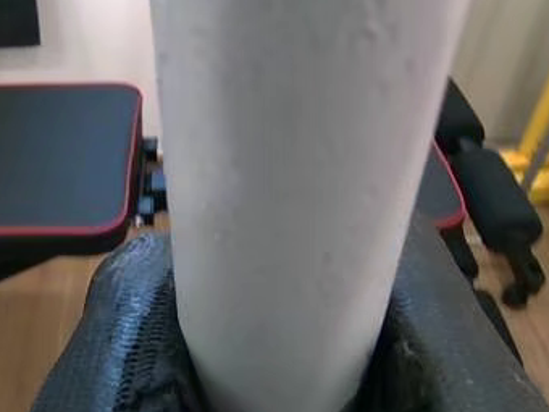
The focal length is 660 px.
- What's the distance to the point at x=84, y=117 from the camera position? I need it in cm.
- 82.2 centimeters
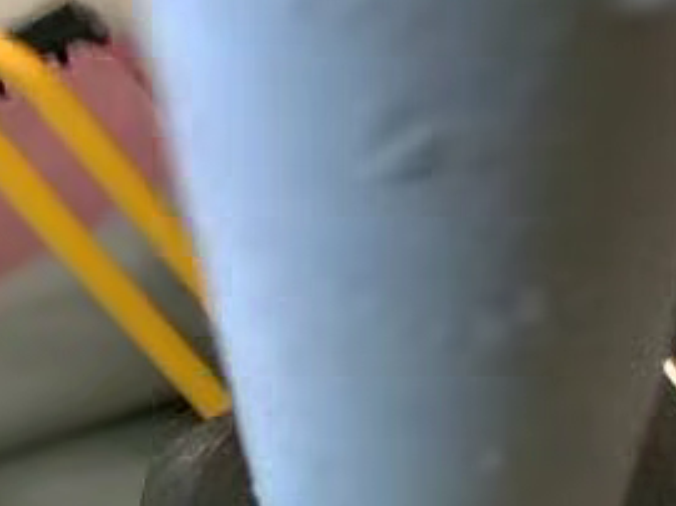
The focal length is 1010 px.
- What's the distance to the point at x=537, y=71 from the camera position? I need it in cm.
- 4.0 centimeters
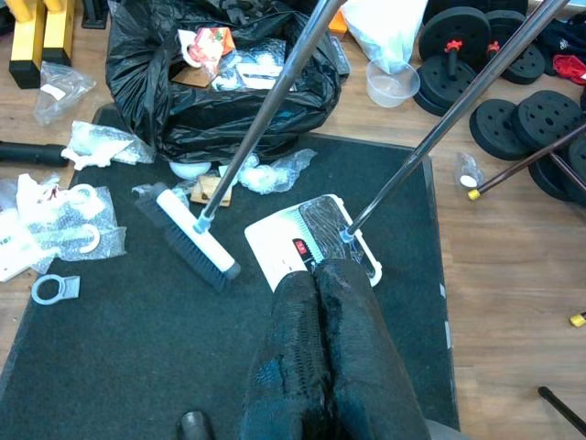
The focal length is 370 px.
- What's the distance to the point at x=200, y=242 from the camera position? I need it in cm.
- 76.7 centimeters
